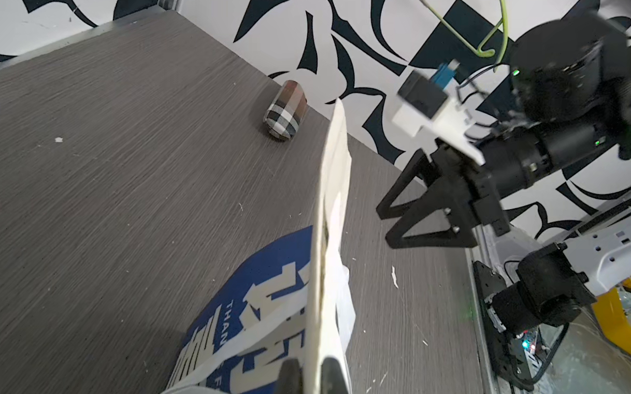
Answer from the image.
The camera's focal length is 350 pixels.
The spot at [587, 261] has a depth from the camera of 47.3 cm.
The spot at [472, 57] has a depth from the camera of 63.1 cm.
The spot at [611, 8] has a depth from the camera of 55.4 cm.
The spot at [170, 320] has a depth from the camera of 31.8 cm.
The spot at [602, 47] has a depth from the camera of 24.7 cm.
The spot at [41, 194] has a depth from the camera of 32.3 cm.
